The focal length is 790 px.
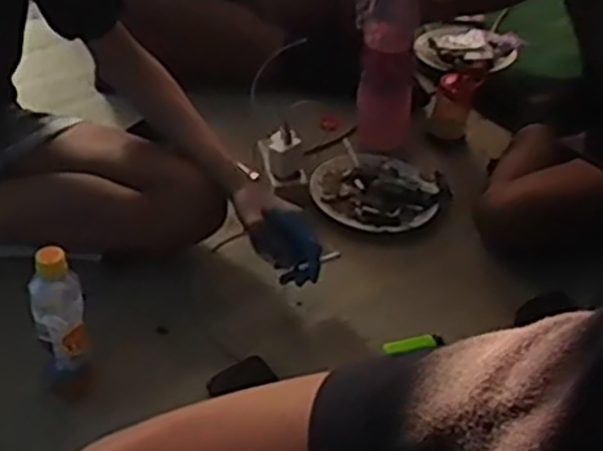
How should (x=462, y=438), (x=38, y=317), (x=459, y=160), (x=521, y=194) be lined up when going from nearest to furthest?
1. (x=462, y=438)
2. (x=38, y=317)
3. (x=521, y=194)
4. (x=459, y=160)

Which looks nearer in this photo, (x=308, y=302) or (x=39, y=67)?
(x=308, y=302)

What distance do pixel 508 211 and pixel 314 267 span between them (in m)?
0.345

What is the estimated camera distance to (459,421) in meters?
0.229

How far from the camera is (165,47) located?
1461mm

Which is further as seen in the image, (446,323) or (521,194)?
(521,194)

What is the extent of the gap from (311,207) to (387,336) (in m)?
0.258

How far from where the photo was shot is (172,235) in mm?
1063

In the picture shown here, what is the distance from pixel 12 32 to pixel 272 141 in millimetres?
405

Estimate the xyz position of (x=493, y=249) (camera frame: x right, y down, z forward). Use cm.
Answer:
(28.2, 3.5, 116.6)

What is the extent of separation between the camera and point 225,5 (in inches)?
57.26

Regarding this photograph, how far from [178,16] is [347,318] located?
698 millimetres

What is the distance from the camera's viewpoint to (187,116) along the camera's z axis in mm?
1106

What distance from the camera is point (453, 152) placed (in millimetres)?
1365

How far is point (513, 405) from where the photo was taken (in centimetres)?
22.6

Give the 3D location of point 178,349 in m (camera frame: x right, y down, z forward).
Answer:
(-0.154, 0.156, 0.995)

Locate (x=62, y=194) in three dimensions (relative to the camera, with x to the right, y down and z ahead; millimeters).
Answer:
(-312, -41, 1031)

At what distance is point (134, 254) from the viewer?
41.87 inches

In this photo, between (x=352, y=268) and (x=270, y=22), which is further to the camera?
(x=270, y=22)

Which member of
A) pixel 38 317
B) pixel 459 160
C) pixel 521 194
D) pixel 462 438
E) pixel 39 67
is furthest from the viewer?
pixel 39 67

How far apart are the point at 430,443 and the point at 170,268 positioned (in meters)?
0.860

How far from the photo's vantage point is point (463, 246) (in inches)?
45.91

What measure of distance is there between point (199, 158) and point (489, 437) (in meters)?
0.890
